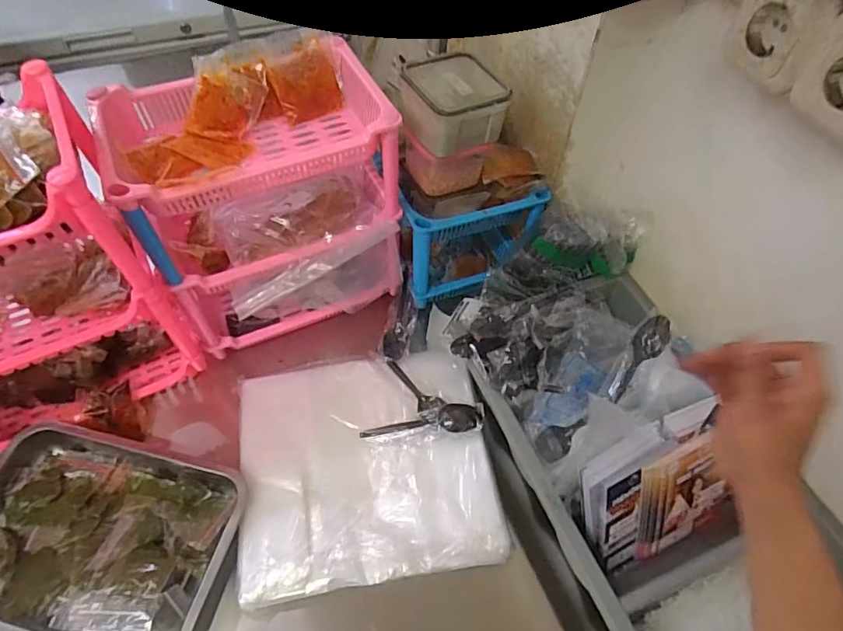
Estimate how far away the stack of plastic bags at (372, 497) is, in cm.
63.2
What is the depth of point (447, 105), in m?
0.56
